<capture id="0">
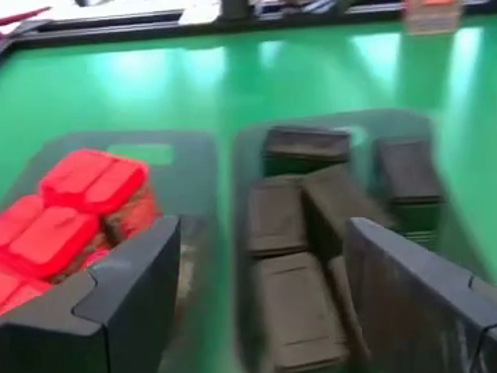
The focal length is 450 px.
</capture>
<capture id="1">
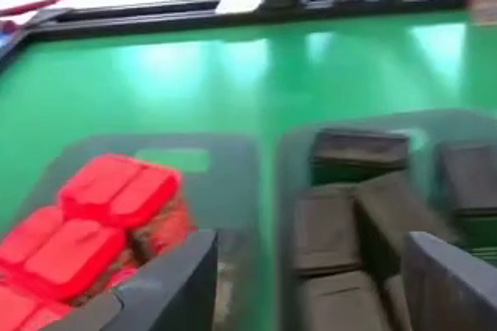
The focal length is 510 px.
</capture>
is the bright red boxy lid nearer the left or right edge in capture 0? Left
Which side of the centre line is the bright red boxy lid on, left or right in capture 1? Left
